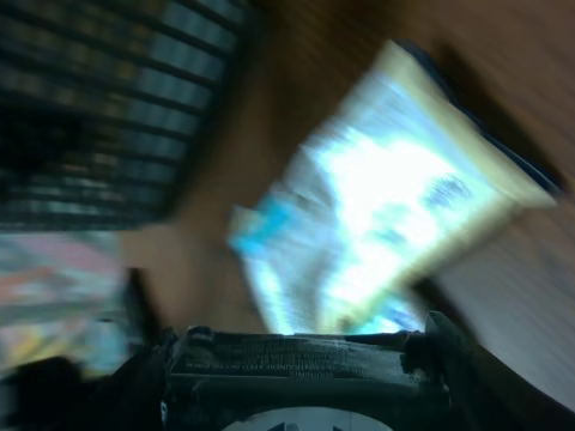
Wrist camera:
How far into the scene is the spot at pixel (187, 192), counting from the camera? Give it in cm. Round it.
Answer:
About 55 cm.
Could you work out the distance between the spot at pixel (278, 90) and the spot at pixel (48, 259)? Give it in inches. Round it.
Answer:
It comes to 34 in.
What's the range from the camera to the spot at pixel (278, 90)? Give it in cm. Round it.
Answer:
It's roughly 42 cm from the lens.
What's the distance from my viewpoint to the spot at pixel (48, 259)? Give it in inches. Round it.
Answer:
Roughly 39 in from the viewpoint.
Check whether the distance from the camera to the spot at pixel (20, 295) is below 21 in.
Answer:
No.
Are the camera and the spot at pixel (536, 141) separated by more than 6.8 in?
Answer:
Yes.
